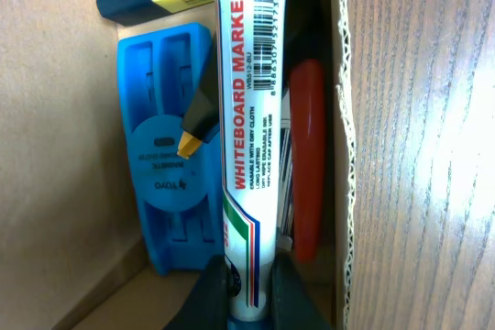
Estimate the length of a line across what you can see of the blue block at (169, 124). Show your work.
Real size ≈ 14.4 cm
Opposite edges: (162, 30), (182, 269)
Size in pixels = sqrt((182 - 162)^2 + (269 - 30)^2) = 240 px
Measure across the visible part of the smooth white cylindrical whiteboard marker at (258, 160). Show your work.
Real size ≈ 1.4 cm
Opposite edges: (222, 160), (278, 160)
Size in pixels = 278 - 222 = 56 px
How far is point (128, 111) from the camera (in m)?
0.168
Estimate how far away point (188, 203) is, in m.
0.165
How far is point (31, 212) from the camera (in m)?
0.139
